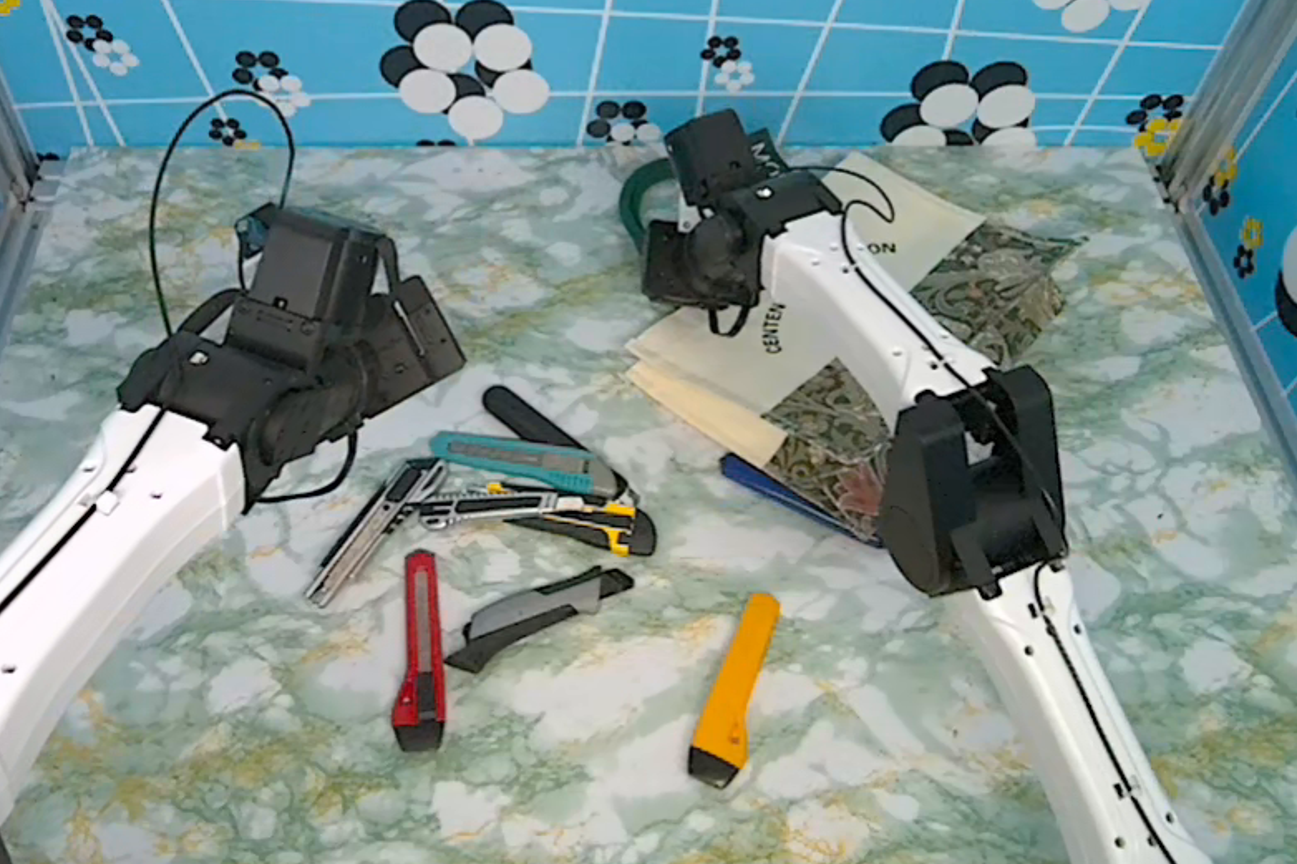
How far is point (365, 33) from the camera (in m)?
1.16
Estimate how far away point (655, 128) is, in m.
1.24
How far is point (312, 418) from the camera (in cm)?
61.2
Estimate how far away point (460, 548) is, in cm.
97.0
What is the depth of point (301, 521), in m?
0.98
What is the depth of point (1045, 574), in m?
0.71
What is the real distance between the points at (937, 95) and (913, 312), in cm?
51.1
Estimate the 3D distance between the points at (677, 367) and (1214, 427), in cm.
45.8
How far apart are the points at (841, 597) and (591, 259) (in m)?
0.39
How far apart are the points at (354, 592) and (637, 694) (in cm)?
22.9
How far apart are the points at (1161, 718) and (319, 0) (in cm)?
88.8
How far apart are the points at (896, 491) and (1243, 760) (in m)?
0.38
